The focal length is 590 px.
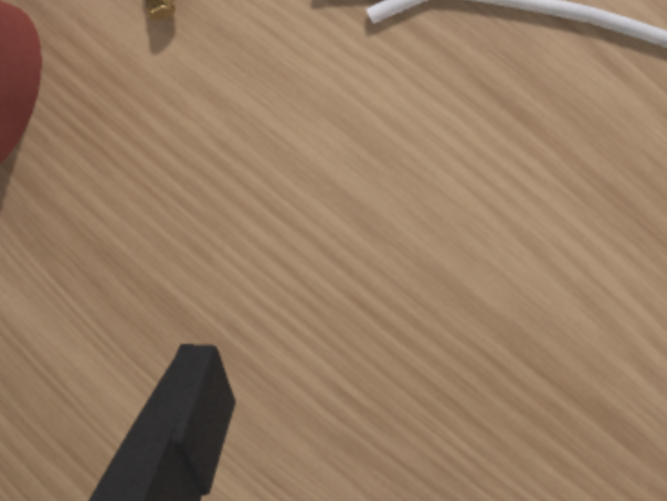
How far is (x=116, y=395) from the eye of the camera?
211mm

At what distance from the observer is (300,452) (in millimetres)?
195

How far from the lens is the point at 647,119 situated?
6.45 inches

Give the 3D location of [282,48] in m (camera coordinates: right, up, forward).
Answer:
(-0.018, 0.068, 0.190)

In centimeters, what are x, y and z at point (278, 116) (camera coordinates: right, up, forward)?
(-1.9, 4.4, 19.1)

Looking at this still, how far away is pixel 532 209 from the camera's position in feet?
0.570

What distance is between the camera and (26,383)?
0.221 m

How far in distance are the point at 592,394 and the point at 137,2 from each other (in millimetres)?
213

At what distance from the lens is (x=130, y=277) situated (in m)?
0.206

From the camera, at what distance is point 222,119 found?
19.5cm

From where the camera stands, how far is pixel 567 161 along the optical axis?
0.171 meters

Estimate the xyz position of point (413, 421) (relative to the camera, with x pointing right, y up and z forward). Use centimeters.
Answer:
(2.6, -5.6, 18.5)

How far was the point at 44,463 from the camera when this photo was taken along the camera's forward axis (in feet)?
0.729
